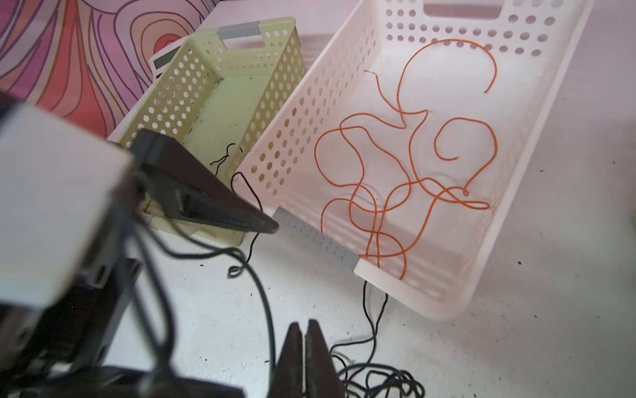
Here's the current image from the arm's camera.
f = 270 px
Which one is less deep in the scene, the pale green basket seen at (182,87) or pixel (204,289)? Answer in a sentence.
The pale green basket seen at (182,87) and pixel (204,289) differ in depth, and the closer of them is pixel (204,289).
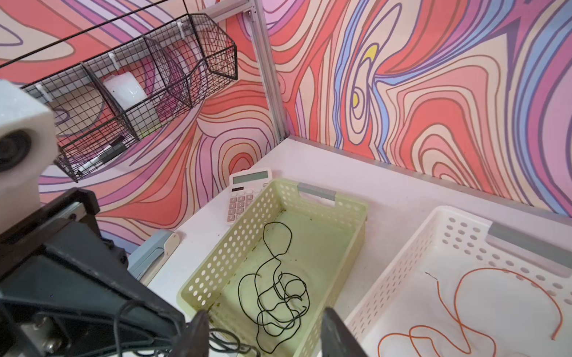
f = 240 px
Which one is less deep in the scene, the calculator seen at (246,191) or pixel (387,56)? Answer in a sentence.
The calculator seen at (246,191) and pixel (387,56) differ in depth, and the closer of them is pixel (387,56).
